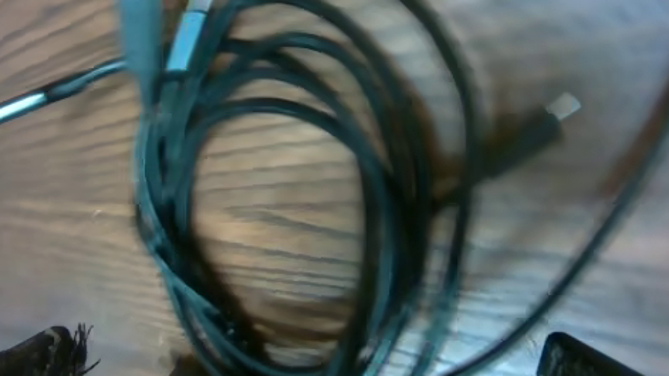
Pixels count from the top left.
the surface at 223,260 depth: 7.2 in
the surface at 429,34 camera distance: 5.4 in
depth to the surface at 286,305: 7.0 in
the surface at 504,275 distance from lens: 5.7 in
